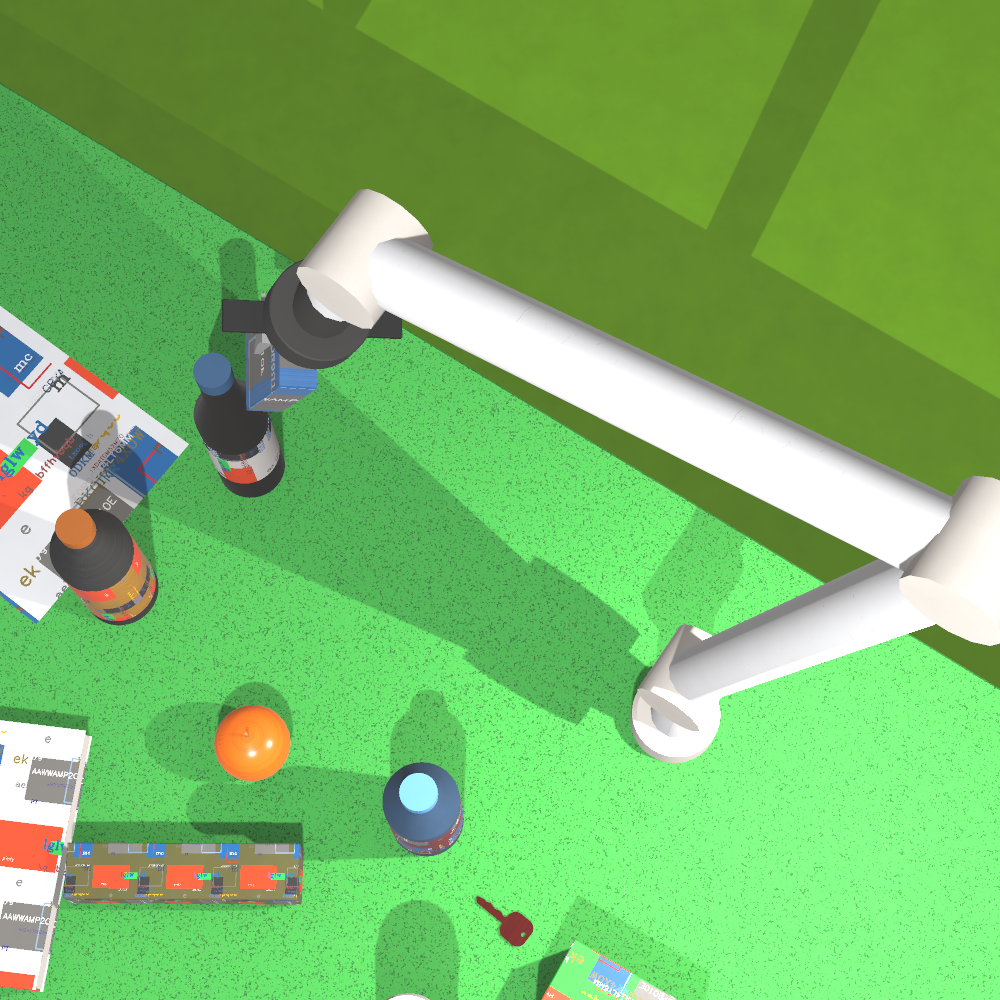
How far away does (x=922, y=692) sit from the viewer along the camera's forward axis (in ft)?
5.395

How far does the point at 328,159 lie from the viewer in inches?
113.15

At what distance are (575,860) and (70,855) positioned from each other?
421mm

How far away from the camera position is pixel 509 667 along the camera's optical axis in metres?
1.656

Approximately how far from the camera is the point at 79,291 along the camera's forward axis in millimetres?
1772

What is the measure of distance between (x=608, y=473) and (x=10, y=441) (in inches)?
21.42

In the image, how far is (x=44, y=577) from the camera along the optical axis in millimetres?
1686

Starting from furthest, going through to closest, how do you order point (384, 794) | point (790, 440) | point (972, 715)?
point (972, 715), point (384, 794), point (790, 440)

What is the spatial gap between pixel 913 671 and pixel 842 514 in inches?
28.92

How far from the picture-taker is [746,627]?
1.267 m

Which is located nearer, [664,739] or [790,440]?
[790,440]

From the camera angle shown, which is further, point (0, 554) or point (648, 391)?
point (0, 554)

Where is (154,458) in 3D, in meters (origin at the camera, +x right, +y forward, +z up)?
(-0.313, 1.719, 0.038)

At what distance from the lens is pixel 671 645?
147.4cm

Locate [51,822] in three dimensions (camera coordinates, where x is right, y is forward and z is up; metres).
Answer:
(-0.376, 1.593, -0.271)

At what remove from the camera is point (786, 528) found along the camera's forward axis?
268.4 centimetres

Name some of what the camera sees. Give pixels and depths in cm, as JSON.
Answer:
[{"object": "box", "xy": [184, 873], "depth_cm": 156.7}, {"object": "bottle", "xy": [423, 808], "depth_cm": 147.7}]

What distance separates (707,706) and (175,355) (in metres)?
0.617
